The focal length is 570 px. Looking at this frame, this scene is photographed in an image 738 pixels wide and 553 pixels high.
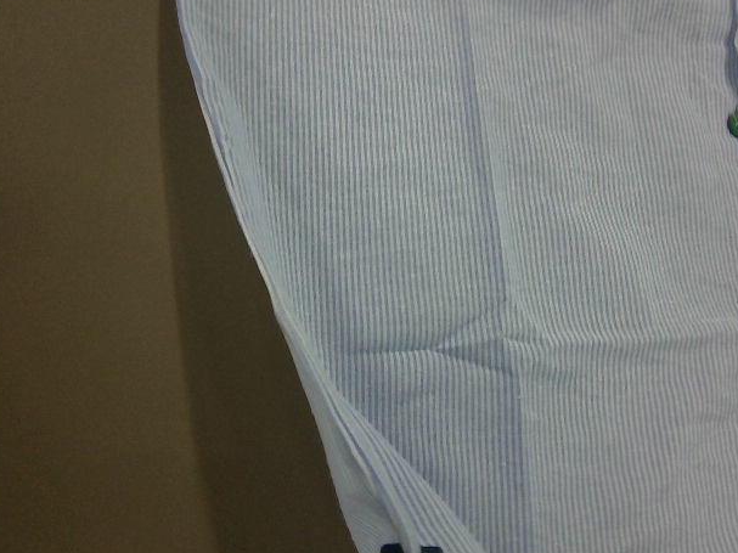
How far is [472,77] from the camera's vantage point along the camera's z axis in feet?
0.82

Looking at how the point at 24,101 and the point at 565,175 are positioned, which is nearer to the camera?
the point at 24,101

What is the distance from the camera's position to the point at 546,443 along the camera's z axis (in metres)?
0.22

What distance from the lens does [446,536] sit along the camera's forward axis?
0.16 meters

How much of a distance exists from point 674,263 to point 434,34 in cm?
14.9

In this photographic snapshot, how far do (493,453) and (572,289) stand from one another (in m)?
0.08

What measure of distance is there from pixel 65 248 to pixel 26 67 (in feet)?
0.24

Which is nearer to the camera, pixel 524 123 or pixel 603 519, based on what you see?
pixel 603 519

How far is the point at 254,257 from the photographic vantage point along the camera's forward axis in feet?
0.71

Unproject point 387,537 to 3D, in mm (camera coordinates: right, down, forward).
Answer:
(5, 76, 165)

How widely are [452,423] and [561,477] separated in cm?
4.8

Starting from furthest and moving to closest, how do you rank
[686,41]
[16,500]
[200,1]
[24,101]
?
[686,41] > [200,1] > [24,101] > [16,500]

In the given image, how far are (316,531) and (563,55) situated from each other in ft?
0.76

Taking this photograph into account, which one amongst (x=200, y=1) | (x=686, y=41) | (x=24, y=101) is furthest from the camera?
(x=686, y=41)

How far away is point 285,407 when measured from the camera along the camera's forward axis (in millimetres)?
208

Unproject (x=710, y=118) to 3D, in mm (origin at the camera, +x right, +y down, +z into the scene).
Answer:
(166, -77, 273)

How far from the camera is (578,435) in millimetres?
227

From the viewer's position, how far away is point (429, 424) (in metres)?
0.22

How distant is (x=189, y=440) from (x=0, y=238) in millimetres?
99

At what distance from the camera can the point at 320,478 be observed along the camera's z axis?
0.674ft

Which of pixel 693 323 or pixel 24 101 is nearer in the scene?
pixel 24 101

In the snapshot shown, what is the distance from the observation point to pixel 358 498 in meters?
0.17

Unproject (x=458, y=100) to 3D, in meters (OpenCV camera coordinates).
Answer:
(0.040, -0.078, 0.249)
